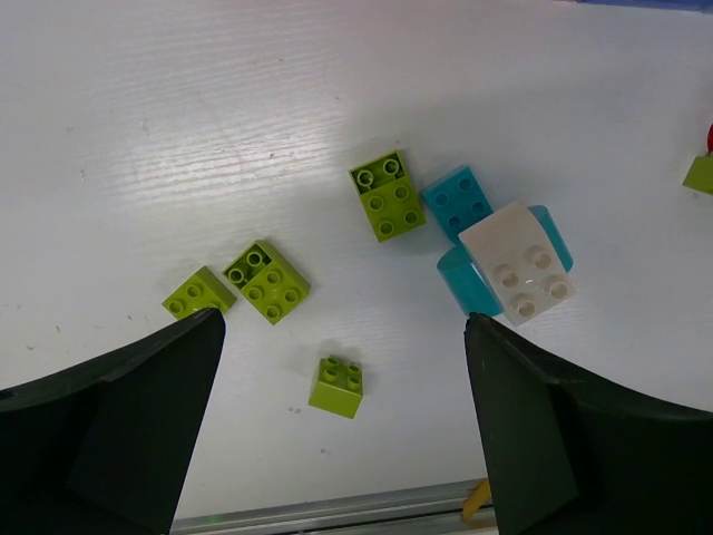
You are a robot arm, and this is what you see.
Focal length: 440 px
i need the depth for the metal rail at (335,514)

34.7 centimeters

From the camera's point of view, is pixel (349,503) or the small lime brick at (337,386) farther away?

Pixel (349,503)

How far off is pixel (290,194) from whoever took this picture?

27.7 centimeters

